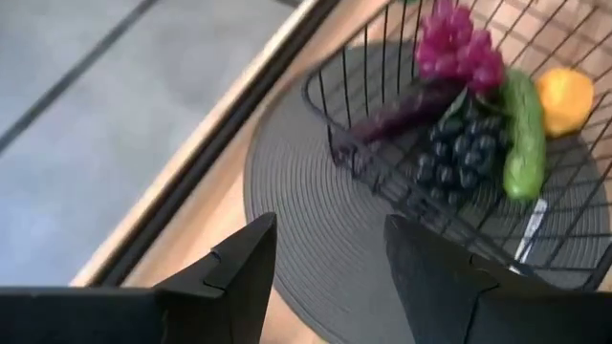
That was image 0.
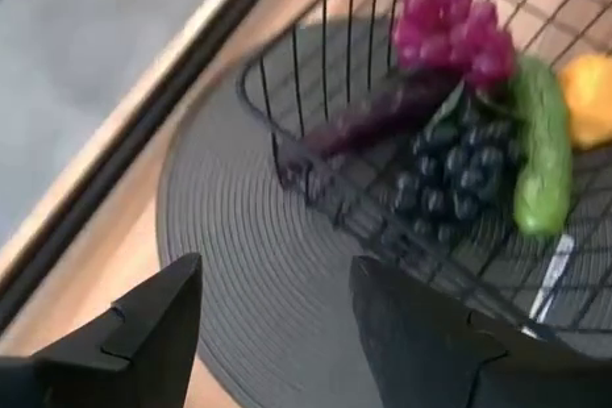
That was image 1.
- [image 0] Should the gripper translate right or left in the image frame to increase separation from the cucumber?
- left
